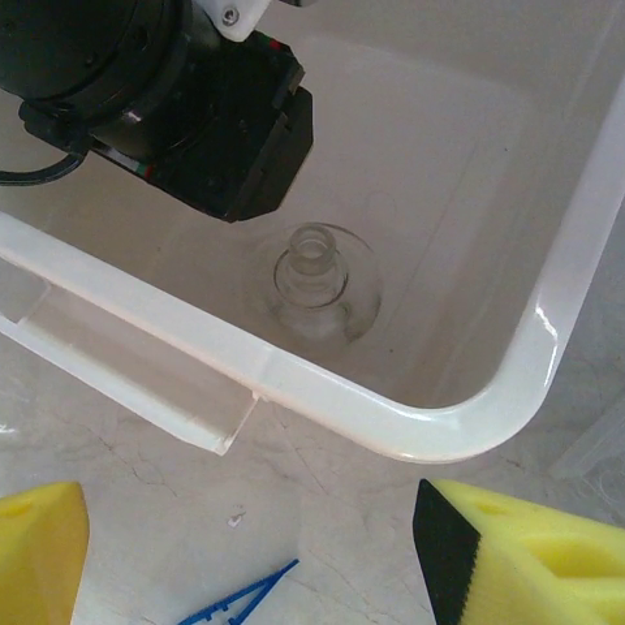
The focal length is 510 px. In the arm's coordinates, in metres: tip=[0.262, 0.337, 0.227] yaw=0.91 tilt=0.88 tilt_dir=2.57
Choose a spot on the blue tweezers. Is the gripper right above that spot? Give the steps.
Blue tweezers: pixel (267, 582)
Spot straight below the gripper: (293, 528)
Gap right in the image ≈ -0.016 m
Gap up in the image ≈ -0.027 m
Image right, in the arm's axes = (cos(yaw), sin(yaw)) = (cos(0.91), sin(0.91)) = (0.614, 0.790)
Image up, in the arm's axes = (-sin(yaw), cos(yaw)) = (-0.790, 0.614)
Move = gap right * image right + gap up * image up = -0.016 * (0.614, 0.790) + (-0.027) * (-0.790, 0.614) = (0.012, -0.029) m
Goal = tip + move = (0.262, 0.337) + (0.012, -0.029) = (0.274, 0.308) m
Length of the move = sqrt(0.012^2 + (-0.029)^2) = 0.031 m
Lined up (within 0.02 m)? 0.031 >= 0.02, so no
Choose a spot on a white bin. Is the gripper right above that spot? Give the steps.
White bin: pixel (481, 124)
Spot straight below the gripper: (293, 528)
Gap right in the image ≈ 0.145 m
Gap up in the image ≈ 0.260 m
Image right, in the arm's axes = (cos(yaw), sin(yaw)) = (cos(0.91), sin(0.91)) = (0.614, 0.790)
Image up, in the arm's axes = (-sin(yaw), cos(yaw)) = (-0.790, 0.614)
Move = gap right * image right + gap up * image up = 0.145 * (0.614, 0.790) + 0.260 * (-0.790, 0.614) = (-0.116, 0.274) m
Goal = tip + move = (0.262, 0.337) + (-0.116, 0.274) = (0.146, 0.611) m
Length of the move = sqrt((-0.116)^2 + 0.274^2) = 0.298 m
Lined up (within 0.02 m)? 0.298 >= 0.02, so no
